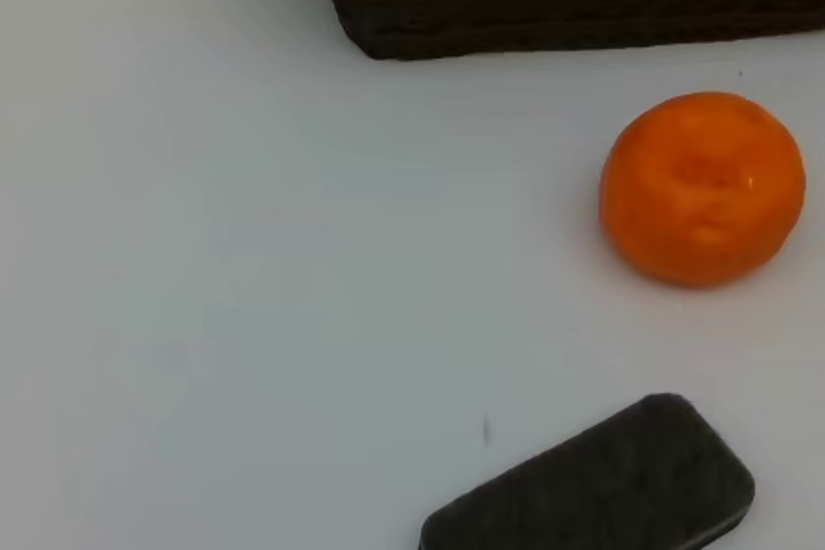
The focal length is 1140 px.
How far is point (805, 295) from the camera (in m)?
0.451
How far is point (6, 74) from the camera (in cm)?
51.7
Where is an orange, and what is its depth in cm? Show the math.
Pixel: (703, 184)
Endpoints: (703, 93), (703, 286)
Span in pixels = 286 - 93 = 193 px
Physical span ≈ 7.4 cm
Depth = focal length × physical span / span in pixels = 1140 × 7.4 / 193 = 43.7 cm
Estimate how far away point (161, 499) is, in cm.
40.1
